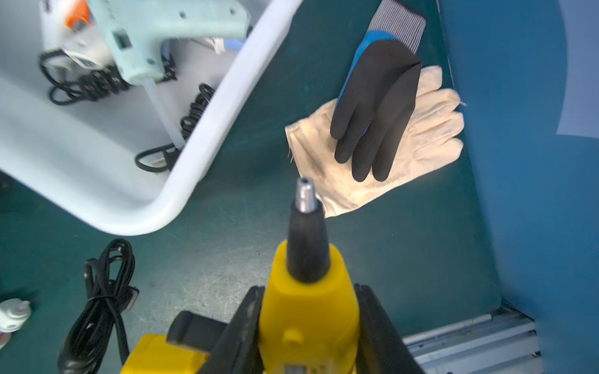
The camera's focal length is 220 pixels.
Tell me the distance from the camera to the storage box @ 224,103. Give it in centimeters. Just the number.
17.8
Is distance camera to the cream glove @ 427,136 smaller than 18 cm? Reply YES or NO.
NO
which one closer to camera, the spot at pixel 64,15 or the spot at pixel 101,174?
spot at pixel 101,174
